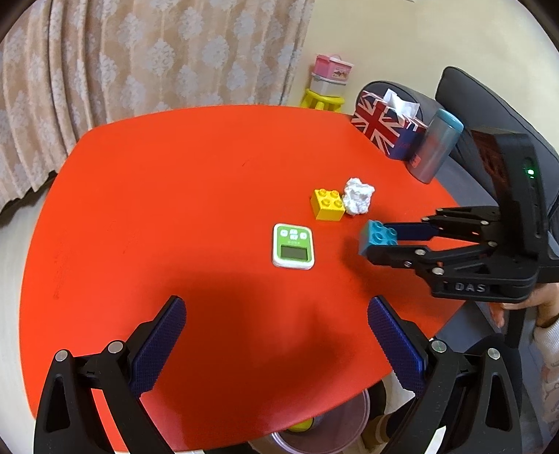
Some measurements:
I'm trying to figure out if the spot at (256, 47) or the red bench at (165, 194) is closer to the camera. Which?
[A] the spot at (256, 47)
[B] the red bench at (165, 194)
[B]
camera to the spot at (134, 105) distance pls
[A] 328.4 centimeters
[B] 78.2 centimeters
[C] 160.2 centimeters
[B]
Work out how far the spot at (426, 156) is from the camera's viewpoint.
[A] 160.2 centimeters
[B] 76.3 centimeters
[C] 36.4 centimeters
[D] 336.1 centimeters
[C]
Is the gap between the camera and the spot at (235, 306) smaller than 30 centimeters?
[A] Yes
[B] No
[A]
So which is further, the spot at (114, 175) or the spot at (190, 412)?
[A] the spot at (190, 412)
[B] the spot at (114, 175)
[B]
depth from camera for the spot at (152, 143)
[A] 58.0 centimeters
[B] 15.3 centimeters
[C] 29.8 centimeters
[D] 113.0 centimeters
[C]
